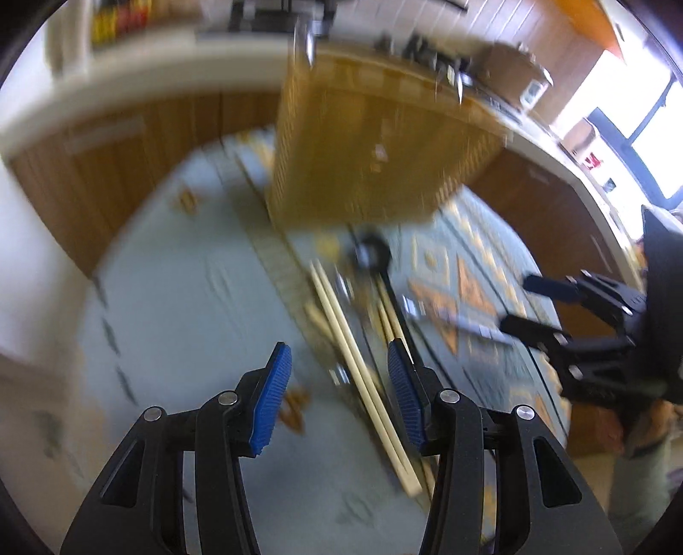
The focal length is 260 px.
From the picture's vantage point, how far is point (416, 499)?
0.15 metres

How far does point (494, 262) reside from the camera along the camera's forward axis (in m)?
0.30

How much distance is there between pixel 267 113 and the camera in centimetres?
29.1

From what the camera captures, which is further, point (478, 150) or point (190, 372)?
point (478, 150)

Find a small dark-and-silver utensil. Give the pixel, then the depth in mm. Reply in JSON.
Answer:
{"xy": [461, 324], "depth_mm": 242}

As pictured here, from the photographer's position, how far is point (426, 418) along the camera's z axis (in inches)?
2.71

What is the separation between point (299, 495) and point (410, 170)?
261mm

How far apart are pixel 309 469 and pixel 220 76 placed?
0.39m

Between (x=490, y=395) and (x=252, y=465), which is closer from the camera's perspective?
(x=252, y=465)

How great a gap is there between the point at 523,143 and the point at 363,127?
0.53 meters

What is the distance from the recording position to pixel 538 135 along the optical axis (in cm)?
53.6

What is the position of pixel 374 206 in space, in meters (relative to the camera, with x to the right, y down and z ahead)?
(0.030, -0.071, 0.232)

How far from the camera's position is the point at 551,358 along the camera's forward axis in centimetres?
12.4

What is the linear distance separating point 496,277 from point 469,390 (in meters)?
0.15

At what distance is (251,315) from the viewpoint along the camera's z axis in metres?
0.19

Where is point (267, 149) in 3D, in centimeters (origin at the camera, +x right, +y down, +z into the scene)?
(-8.5, -15.7, 26.9)

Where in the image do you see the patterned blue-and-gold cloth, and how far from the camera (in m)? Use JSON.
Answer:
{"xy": [179, 299], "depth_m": 0.174}

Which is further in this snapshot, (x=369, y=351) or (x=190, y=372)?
(x=369, y=351)

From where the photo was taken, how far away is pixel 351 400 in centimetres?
18.2
